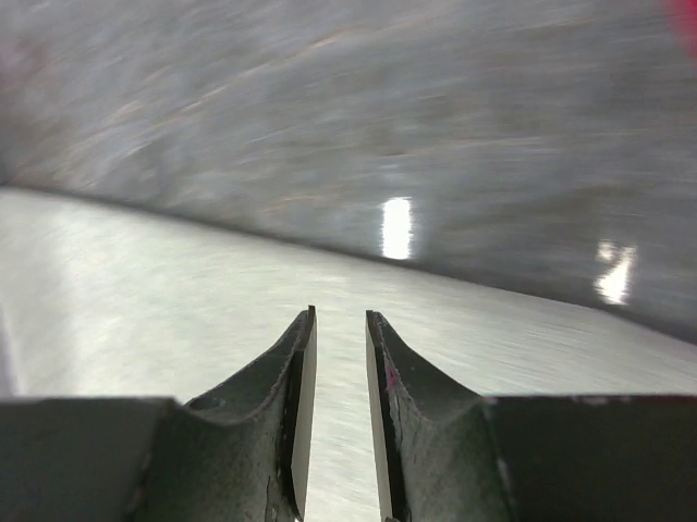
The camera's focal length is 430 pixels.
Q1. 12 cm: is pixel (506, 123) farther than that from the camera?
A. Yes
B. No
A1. A

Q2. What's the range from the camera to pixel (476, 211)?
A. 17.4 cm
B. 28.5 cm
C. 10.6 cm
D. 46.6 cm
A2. A

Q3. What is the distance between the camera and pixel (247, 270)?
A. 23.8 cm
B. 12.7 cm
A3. A

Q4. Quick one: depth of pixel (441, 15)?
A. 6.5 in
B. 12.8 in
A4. A

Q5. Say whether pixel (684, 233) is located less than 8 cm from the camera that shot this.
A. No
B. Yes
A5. A

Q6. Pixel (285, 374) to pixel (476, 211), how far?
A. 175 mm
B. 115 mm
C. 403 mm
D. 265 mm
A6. B

